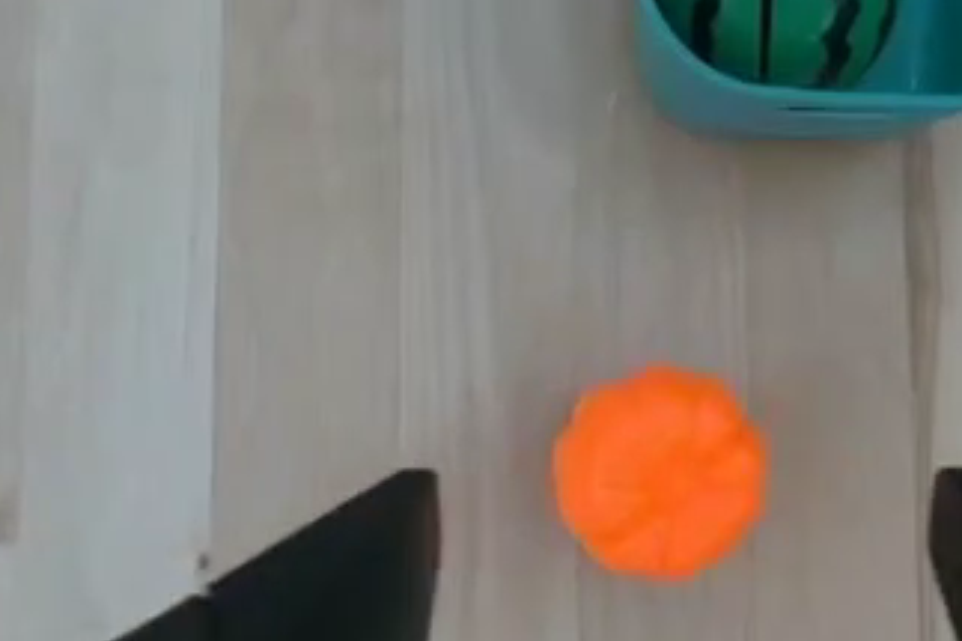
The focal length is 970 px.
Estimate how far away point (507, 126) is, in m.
0.26
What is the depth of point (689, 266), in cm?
26.3
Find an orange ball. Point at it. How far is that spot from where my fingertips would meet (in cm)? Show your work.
Where the fingertips would meet: pixel (695, 520), depth ≈ 11.0 cm
Orange ball: pixel (659, 469), depth ≈ 22.1 cm
Forward = object depth - fingertip depth = 22.1 - 11.0 = 11.1 cm
Right of the fingertips ≈ 0.2 cm
Down from the fingertips ≈ 0.8 cm
Straight-line distance = √(forward² + right² + down²) = √(11.1² + 0.2² + 0.8²) = 11.1 cm
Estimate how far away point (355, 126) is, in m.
0.26
